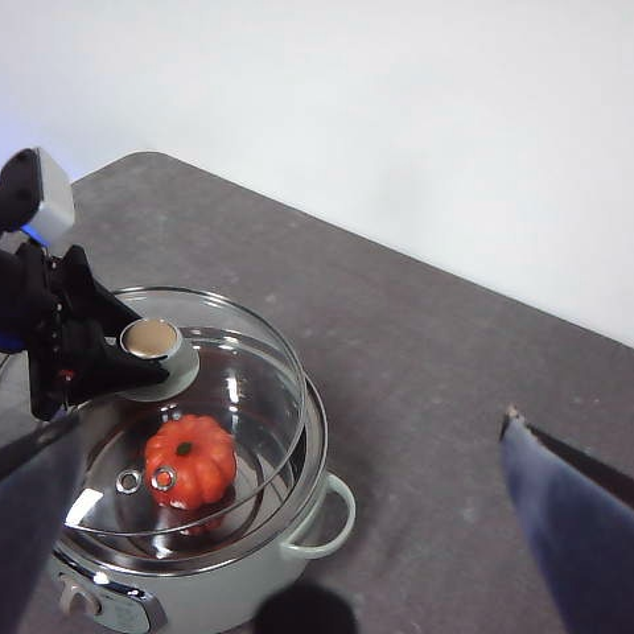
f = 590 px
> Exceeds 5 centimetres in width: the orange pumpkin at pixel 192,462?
Yes.
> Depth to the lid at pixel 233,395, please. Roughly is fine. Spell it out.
Fifty-six centimetres.
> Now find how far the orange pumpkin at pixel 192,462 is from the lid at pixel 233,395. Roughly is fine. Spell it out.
Nine centimetres.
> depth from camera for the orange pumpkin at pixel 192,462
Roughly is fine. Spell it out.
Forty-nine centimetres.
